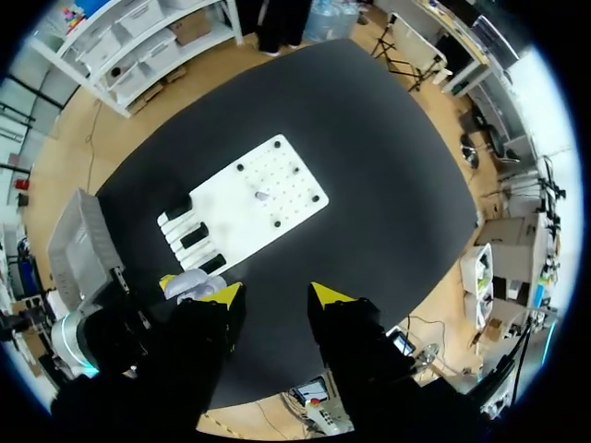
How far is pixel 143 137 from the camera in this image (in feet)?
3.66

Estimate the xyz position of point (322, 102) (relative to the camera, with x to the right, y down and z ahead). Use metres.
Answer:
(0.082, -0.238, 0.358)

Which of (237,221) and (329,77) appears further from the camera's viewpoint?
(329,77)

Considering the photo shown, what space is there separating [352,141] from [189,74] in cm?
156.5

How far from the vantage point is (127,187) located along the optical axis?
341 millimetres

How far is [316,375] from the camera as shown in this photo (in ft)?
1.08

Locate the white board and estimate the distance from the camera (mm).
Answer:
[276, 171], 343 mm

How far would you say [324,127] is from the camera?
355mm

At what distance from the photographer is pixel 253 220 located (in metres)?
0.34

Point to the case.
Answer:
(189,282)

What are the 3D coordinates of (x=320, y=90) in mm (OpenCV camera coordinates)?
(81, -273, 360)

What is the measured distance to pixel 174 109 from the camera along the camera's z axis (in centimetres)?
113.0

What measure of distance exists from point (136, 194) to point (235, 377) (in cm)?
47.2

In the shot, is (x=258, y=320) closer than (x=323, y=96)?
Yes

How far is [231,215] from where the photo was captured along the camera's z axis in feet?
1.10

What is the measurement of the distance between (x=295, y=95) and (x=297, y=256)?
327 millimetres

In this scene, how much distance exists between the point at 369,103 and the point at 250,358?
24.44 inches

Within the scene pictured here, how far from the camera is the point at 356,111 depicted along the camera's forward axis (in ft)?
1.18
